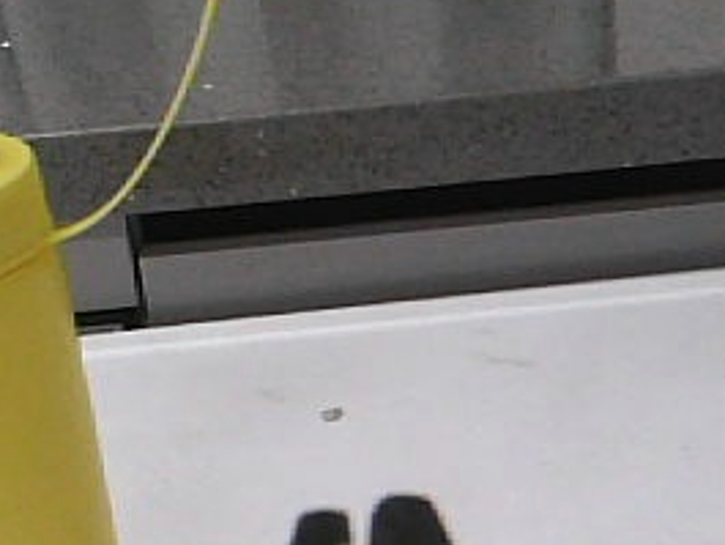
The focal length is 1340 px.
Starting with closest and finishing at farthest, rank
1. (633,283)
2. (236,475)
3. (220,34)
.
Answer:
(236,475)
(633,283)
(220,34)

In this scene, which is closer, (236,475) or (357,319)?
(236,475)

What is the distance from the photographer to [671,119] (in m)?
0.566

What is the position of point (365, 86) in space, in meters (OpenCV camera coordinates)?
(0.001, -0.082, 0.588)

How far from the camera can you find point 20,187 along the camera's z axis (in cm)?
30.6

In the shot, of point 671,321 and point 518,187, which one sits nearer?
point 671,321

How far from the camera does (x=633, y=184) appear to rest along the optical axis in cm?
60.5

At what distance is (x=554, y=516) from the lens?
45.1 cm

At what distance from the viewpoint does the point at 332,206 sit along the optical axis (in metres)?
0.608

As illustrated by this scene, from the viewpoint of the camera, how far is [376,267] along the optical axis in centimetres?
60.7

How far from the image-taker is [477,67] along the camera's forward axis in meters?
0.599

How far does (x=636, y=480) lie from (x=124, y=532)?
6.95 inches

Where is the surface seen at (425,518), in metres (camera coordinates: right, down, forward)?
(0.005, 0.020, 0.108)

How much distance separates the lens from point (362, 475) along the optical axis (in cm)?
48.4

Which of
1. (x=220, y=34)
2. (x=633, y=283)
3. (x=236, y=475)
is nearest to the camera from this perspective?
(x=236, y=475)

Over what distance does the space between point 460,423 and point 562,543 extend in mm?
82

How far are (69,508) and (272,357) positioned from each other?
0.810ft

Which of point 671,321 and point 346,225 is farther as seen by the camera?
point 346,225

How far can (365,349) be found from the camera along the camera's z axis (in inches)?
22.46

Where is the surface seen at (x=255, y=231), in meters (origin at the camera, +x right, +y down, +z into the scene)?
(-0.048, -0.019, 0.607)

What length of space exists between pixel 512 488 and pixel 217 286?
7.70 inches

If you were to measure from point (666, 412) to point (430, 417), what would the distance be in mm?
88

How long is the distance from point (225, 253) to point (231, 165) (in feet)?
0.162
